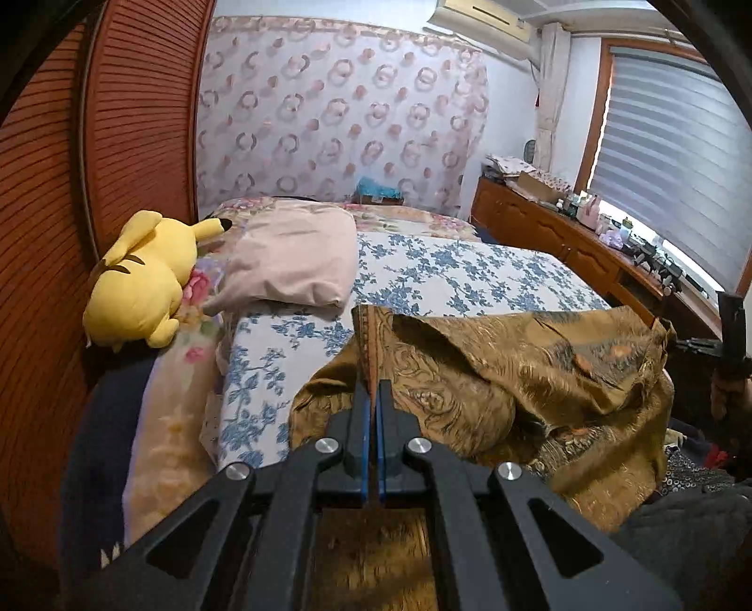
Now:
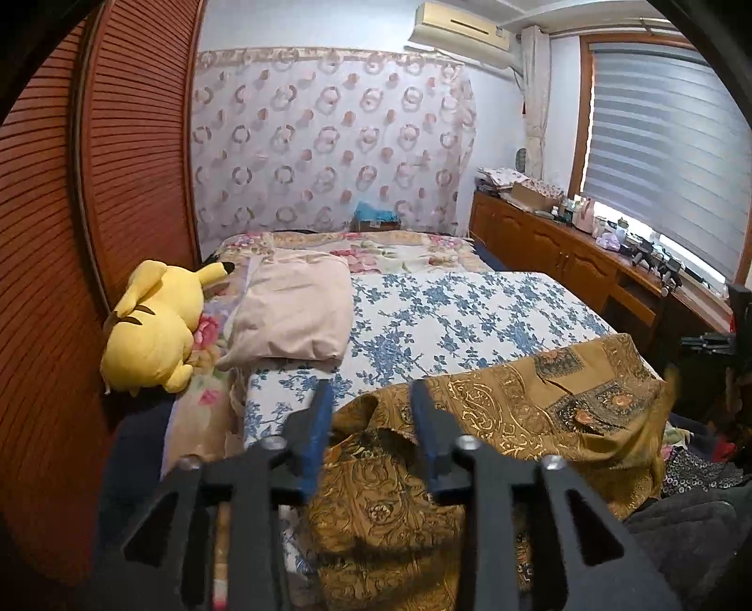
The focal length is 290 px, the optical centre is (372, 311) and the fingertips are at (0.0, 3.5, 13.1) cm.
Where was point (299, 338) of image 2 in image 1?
[298, 280]
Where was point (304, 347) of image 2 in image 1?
[303, 289]
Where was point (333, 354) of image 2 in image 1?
[335, 299]
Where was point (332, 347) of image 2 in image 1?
[334, 292]
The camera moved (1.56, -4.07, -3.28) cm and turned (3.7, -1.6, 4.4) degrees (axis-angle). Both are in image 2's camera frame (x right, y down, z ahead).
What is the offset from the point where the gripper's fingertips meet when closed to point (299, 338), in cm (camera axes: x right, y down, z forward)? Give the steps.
Match in image 1: (298, 280)
Lens distortion: small
Without the rotation = (298, 280) rotated by (-3.7, 1.6, -4.4) degrees = (305, 304)
Disparity in y = 304 - 338 = -34 px
Pixels from centre = 304 - 311 = -7 px
Depth = (focal length * move down - pixels from centre * move ahead) / disparity = (290 * (-4.07) - (-7) * (-3.28)) / (-34) = (-1180.3 - 22.96) / (-34) = -1203.26 / (-34) = 35.4 cm
Right of the camera ~ -9.2 cm
Down from the camera ~ 3.4 cm
Offset = (right, down, depth) - fingertips = (-9.2, 3.4, 35.4) - (0.0, 3.5, 13.1) = (-9.2, -0.1, 22.3) cm
Would closing now pinch that exact spot? no
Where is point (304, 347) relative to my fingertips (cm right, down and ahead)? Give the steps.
Match in image 1: (303, 289)
Lens distortion: small
Without the rotation = (303, 289) rotated by (-3.7, 1.6, -4.4) degrees = (311, 313)
Disparity in y = 313 - 347 = -34 px
Pixels from centre = 313 - 311 = 2 px
Depth = (focal length * move down - pixels from centre * move ahead) / disparity = (290 * (-4.07) - 2 * (-3.28)) / (-34) = (-1180.3 - (-6.56)) / (-34) = -1173.74 / (-34) = 34.5 cm
Right of the camera ~ -8.3 cm
Down from the camera ~ 4.3 cm
Offset = (right, down, depth) - fingertips = (-8.3, 4.3, 34.5) - (0.0, 3.5, 13.1) = (-8.3, 0.8, 21.4) cm
Would closing now pinch that exact spot? no
